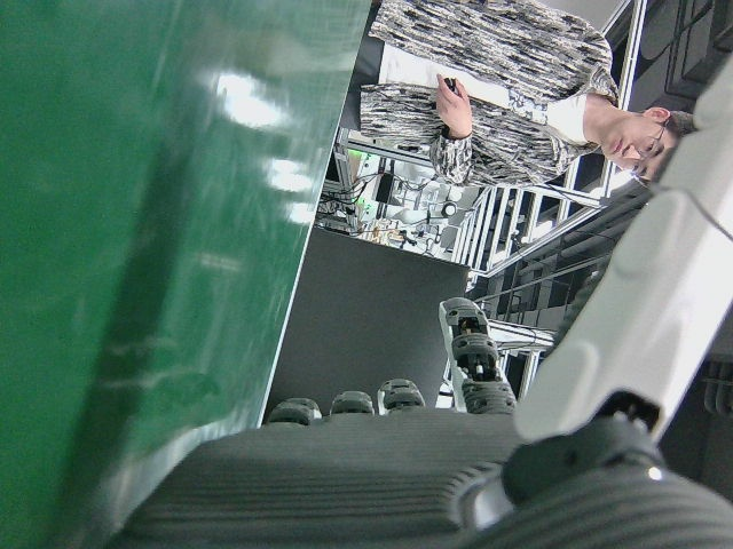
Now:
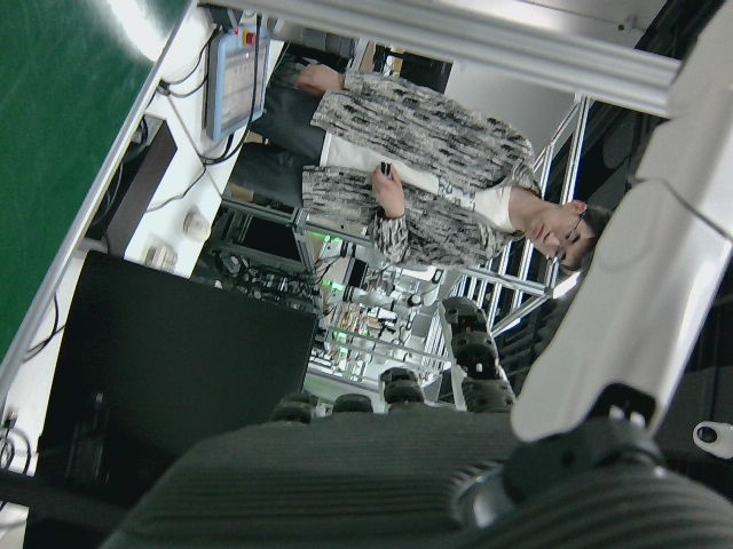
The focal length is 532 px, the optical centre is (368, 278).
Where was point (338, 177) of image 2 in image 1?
[399, 96]
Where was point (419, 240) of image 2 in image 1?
[483, 158]
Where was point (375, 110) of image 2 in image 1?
[438, 15]
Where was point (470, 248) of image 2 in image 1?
[538, 165]
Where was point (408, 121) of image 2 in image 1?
[475, 26]
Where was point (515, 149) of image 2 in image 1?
[593, 51]
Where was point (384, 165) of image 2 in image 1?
[449, 80]
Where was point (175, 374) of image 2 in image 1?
[313, 335]
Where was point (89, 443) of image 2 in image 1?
hidden
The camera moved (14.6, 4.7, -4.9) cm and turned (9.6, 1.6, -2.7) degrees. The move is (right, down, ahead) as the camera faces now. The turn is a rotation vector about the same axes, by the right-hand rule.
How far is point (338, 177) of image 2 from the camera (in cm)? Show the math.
Same point in image 1: (399, 96)
Lens distortion: small
With the camera's turn undone = (399, 96) rotated by (-9.6, -1.6, 2.7) degrees = (389, 192)
Parallax in x = 389 − 338 = 51 px
Pixels from centre = 389 − 368 = 21 px
Depth = (focal length × move right − pixels from centre × move ahead) ÷ parallax = (532 × 14.6 − 21 × (-4.9)) ÷ 51 = (7767.2 − (-102.9)) ÷ 51 = 7870.1 ÷ 51 = 154.3 cm
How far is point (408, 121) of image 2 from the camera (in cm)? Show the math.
Same point in image 1: (475, 26)
Lens distortion: small
With the camera's turn undone = (475, 26) rotated by (-9.6, -1.6, 2.7) degrees = (463, 133)
Parallax in x = 463 − 408 = 55 px
Pixels from centre = 463 − 368 = 95 px
Depth = (focal length × move right − pixels from centre × move ahead) ÷ parallax = (532 × 14.6 − 95 × (-4.9)) ÷ 55 = (7767.2 − (-465.5)) ÷ 55 = 8232.7 ÷ 55 = 149.7 cm
